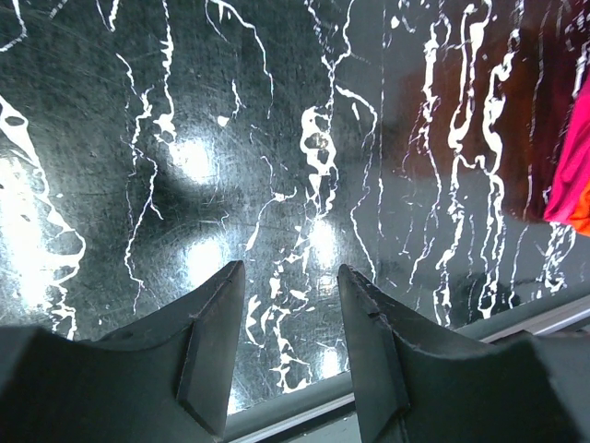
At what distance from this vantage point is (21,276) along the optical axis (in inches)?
6.99

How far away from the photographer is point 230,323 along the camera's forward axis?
116 mm

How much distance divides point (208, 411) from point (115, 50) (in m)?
0.170

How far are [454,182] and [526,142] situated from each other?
94 millimetres

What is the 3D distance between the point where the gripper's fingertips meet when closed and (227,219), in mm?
82

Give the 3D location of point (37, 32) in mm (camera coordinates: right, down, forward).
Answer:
(-117, -86, 160)

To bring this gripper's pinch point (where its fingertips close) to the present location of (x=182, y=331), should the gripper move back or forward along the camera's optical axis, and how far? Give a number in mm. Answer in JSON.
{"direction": "back", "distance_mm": 75}

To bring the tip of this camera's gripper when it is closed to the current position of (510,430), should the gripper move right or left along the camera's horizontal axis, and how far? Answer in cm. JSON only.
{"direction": "right", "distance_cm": 2.5}

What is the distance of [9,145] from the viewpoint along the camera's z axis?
16.4 cm

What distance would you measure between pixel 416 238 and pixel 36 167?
0.255 meters

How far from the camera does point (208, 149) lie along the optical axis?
204 mm

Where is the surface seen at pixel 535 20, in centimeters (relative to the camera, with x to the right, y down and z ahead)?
(19.9, -17.0, 29.6)

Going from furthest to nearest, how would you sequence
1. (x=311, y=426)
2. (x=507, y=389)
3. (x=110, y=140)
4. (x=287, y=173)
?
(x=311, y=426) → (x=287, y=173) → (x=110, y=140) → (x=507, y=389)

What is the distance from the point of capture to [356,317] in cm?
11.1

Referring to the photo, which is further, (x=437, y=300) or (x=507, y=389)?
(x=437, y=300)

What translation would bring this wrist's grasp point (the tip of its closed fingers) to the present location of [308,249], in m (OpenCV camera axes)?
(0.010, -0.002, 0.099)

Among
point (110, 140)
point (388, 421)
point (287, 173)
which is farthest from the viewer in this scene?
point (287, 173)

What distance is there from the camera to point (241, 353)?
0.795 ft

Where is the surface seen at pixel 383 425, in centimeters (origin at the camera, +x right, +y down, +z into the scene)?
(1.9, 4.3, 7.7)

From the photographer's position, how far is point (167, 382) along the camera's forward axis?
2.47 inches

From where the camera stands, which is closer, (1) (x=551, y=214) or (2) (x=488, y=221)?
(2) (x=488, y=221)

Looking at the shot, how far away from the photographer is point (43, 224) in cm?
17.7

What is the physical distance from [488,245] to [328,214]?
0.179 metres

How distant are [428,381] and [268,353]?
0.705 ft

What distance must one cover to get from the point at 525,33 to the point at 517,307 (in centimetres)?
27.1

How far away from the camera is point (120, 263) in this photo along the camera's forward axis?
0.196 m

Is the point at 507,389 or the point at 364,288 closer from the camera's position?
the point at 507,389
